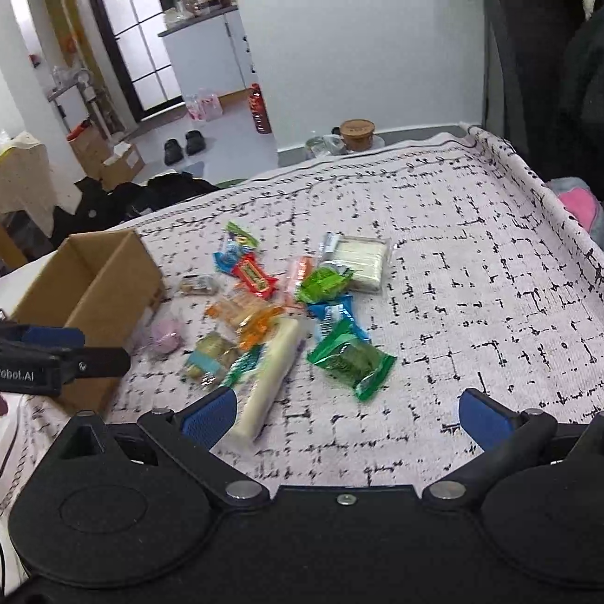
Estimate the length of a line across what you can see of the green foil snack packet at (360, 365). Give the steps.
True size ≈ 5.9 cm
Edge pixels: (324, 338), (382, 382)
Size in pixels = √((382 − 324)² + (382 − 338)²) = 73 px
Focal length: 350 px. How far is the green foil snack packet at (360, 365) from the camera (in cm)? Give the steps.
Distance = focal length × true size / size in pixels = 350 × 5.9 / 73 = 28.3 cm
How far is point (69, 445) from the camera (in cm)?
6.2
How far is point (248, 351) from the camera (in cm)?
28.7
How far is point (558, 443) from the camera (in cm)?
7.5
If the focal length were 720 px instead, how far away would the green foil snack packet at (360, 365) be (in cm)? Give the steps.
Distance = focal length × true size / size in pixels = 720 × 5.9 / 73 = 58.2 cm
